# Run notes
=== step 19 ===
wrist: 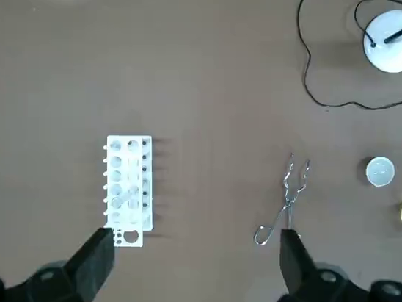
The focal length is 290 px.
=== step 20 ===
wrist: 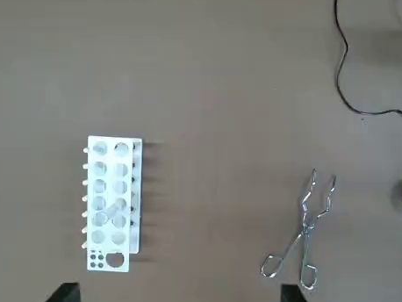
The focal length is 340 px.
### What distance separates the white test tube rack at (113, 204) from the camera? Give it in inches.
About 21.7 inches from the camera.

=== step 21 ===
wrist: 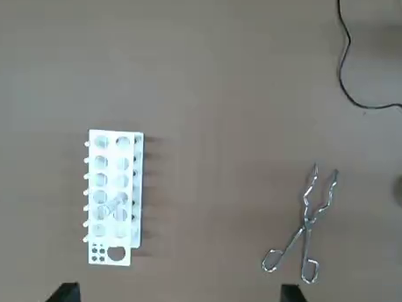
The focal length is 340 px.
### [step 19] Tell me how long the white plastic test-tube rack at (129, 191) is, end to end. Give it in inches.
It comes to about 8.8 inches.

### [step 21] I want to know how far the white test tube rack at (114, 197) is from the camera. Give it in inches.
Depth: 21.6 inches.

